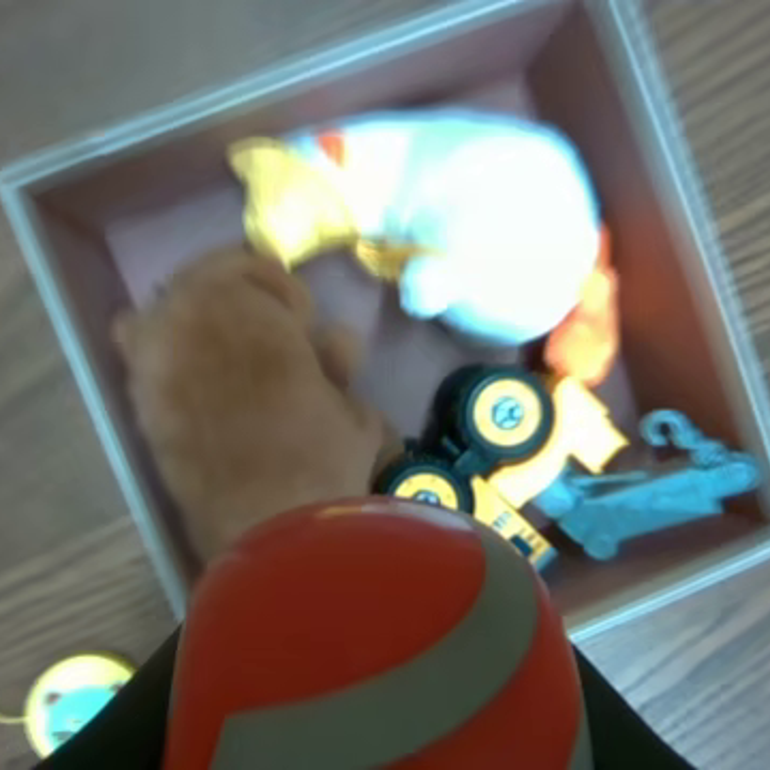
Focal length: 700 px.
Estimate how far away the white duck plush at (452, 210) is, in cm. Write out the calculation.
Physical size ≈ 12.4 cm
Endpoints: (258, 139), (595, 263)
Apparent size = sqrt((595 - 258)^2 + (263 - 139)^2) = 359 px
Depth = focal length * physical size / apparent size = 700 * 12.4 / 359 = 24.2 cm
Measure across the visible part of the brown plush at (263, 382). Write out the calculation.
Physical size ≈ 7.9 cm
Endpoints: (143, 434), (356, 343)
Apparent size = sqrt((356 - 143)^2 + (434 - 343)^2) = 232 px
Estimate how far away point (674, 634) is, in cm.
32.0
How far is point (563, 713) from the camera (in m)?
0.064
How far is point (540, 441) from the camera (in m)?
0.241
